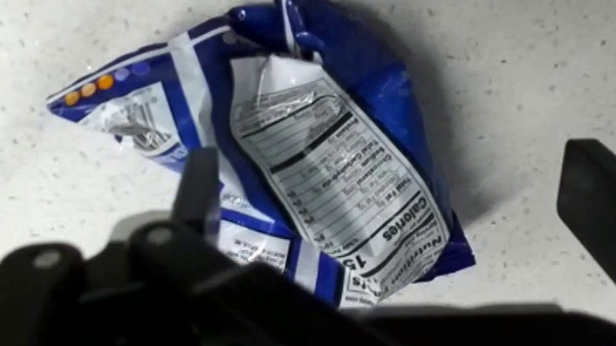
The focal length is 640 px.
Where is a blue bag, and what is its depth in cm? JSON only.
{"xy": [278, 85], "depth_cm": 22.6}
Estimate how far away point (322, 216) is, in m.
0.219
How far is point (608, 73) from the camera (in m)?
0.249
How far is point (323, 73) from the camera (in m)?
0.218
